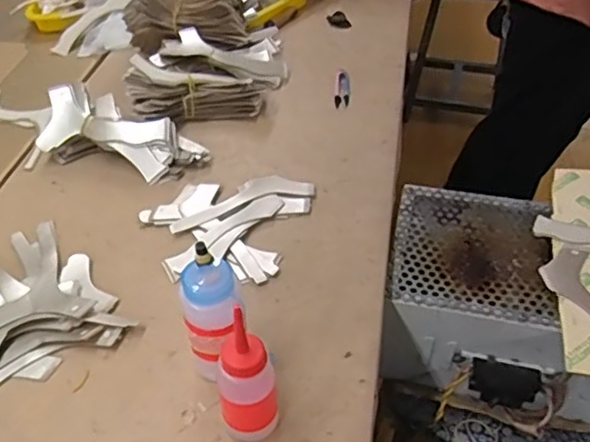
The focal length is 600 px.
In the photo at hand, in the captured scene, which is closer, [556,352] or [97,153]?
[556,352]

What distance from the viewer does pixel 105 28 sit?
1.09 metres

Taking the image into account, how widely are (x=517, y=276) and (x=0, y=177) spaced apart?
2.222 ft

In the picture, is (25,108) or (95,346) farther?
(25,108)

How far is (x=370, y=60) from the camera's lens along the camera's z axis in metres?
1.01

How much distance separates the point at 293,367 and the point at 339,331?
63 mm

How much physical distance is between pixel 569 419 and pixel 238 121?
582 mm

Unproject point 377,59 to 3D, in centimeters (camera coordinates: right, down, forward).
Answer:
(13.1, -26.3, 101.0)

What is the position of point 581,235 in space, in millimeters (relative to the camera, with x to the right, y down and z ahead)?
(335, 18, 736)

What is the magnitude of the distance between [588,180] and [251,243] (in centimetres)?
43.9

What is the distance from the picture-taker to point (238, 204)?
748 millimetres

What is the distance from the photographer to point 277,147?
2.791ft

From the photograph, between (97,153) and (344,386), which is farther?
(97,153)

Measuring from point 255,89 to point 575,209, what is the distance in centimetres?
46.3

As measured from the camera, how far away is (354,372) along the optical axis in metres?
0.58

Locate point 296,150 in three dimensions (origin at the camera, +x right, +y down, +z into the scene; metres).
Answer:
(-0.001, -0.098, 0.845)

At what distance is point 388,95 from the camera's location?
0.94 m

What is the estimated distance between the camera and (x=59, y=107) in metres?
0.81

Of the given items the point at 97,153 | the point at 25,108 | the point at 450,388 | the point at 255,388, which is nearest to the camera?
the point at 255,388

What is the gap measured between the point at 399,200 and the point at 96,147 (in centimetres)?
42.2

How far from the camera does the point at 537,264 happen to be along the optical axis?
711 mm

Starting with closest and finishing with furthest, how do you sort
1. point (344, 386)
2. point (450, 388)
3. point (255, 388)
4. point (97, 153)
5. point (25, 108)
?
1. point (255, 388)
2. point (344, 386)
3. point (450, 388)
4. point (97, 153)
5. point (25, 108)

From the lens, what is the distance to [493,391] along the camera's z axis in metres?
0.69
